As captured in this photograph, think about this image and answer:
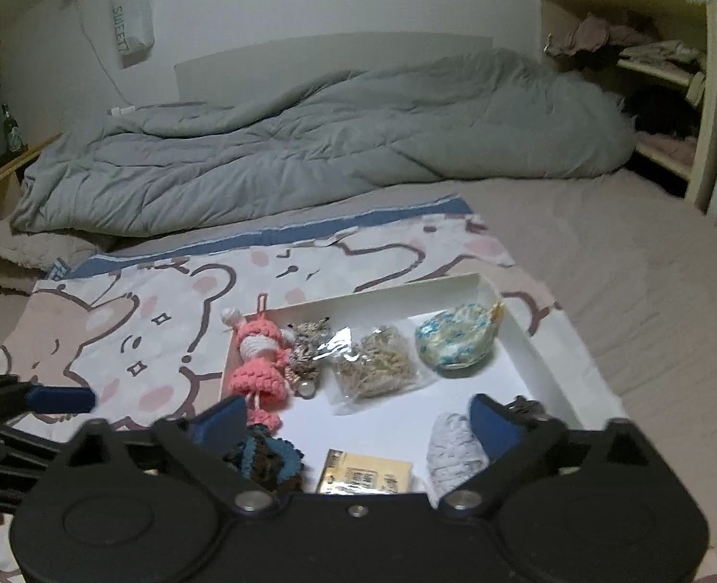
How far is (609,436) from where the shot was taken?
68 mm

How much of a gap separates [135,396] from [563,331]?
530 millimetres

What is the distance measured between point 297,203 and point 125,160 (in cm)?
51.7

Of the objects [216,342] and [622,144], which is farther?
[622,144]

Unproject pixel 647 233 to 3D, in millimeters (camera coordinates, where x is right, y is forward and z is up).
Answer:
(612, 569, 133)

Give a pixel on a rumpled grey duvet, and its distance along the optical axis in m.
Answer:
(330,144), 0.783 m

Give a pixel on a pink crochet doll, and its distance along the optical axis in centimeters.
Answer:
[258, 360], 36.7 centimeters

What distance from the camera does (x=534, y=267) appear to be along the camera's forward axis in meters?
0.527

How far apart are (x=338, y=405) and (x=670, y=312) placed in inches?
20.50

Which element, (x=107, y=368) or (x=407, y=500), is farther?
(x=107, y=368)

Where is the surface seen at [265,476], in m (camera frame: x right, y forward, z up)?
(-0.070, 0.238, -0.139)

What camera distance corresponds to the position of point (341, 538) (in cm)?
4.6

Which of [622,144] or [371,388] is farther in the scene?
[622,144]

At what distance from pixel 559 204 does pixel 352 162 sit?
478 millimetres

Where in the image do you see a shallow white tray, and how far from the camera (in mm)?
[537,355], 319 mm

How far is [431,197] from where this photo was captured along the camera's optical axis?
0.742 metres

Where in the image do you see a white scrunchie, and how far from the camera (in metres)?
(452,449), 0.255 metres

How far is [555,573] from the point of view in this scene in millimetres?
32

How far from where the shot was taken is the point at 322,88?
99.0 centimetres

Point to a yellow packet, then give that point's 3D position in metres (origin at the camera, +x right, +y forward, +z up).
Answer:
(366,473), at (0.006, 0.264, -0.147)

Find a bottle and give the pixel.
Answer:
[13, 134]

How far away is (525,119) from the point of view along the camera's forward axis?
32.78 inches

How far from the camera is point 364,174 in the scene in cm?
78.2
